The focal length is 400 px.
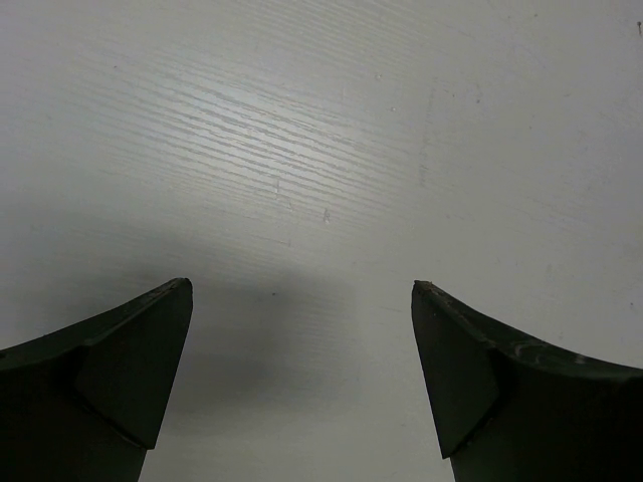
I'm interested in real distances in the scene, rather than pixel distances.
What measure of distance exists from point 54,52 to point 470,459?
224mm

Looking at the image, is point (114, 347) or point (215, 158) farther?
point (215, 158)

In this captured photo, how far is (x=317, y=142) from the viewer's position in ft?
0.706

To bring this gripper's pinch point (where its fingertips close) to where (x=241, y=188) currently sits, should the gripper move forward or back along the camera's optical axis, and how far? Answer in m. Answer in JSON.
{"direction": "forward", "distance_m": 0.058}

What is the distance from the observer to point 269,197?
8.33 inches

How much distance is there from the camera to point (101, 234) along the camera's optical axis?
0.627 feet

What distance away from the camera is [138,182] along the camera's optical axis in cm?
19.3

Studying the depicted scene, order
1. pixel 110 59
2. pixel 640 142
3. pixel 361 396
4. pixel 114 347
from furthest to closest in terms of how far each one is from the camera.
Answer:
pixel 640 142, pixel 361 396, pixel 110 59, pixel 114 347

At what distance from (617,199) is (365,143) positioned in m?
0.199

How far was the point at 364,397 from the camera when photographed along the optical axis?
0.242 m

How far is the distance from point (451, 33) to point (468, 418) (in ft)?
0.716

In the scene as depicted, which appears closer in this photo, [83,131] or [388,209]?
[83,131]

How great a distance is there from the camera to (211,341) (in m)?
0.212

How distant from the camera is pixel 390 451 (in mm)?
253

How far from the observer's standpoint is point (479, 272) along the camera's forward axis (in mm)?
255

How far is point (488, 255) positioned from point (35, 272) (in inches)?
10.06

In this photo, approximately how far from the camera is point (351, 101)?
0.714 ft

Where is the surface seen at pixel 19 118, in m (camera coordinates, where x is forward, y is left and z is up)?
(0.176, 0.133, 0.057)

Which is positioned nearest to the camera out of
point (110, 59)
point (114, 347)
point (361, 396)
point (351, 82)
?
point (114, 347)

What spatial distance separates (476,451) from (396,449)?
0.609 ft

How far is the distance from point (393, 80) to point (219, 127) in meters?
0.101

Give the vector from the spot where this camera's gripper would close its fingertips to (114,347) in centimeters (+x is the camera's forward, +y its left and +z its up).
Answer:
(-5.5, 4.3, -0.8)

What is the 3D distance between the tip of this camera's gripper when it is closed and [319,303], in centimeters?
8.0

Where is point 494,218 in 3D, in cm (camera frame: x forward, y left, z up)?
(25.3, -11.7, 1.7)

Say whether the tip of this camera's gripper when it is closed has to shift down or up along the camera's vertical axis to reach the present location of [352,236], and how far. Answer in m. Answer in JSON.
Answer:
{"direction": "up", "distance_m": 0.022}

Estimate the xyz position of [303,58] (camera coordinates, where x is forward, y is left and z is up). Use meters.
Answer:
(0.208, 0.005, 0.098)

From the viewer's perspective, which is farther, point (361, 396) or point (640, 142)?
point (640, 142)
